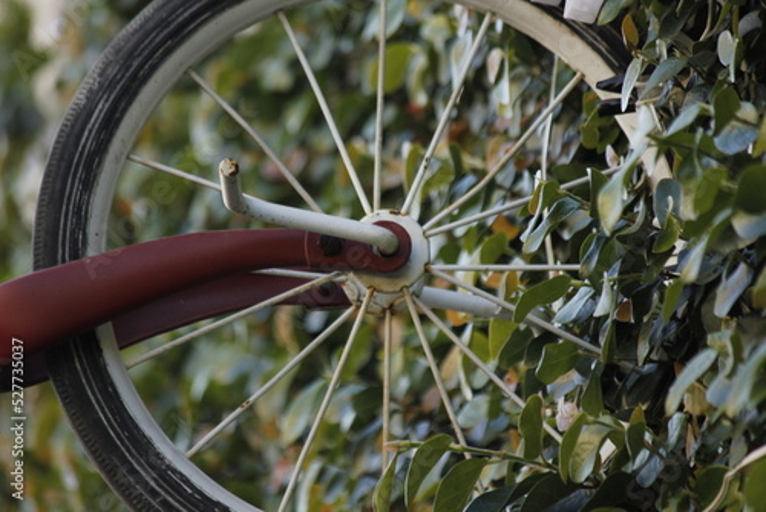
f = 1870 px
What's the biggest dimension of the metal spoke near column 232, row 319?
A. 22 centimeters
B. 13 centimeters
B. 13 centimeters
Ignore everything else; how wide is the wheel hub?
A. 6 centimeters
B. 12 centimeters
A. 6 centimeters
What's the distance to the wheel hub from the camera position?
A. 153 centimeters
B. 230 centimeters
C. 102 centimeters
C. 102 centimeters
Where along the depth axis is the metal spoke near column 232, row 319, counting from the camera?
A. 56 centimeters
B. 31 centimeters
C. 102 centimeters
C. 102 centimeters
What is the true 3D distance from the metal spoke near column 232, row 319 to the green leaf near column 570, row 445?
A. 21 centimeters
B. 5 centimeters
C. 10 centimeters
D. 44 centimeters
A. 21 centimeters
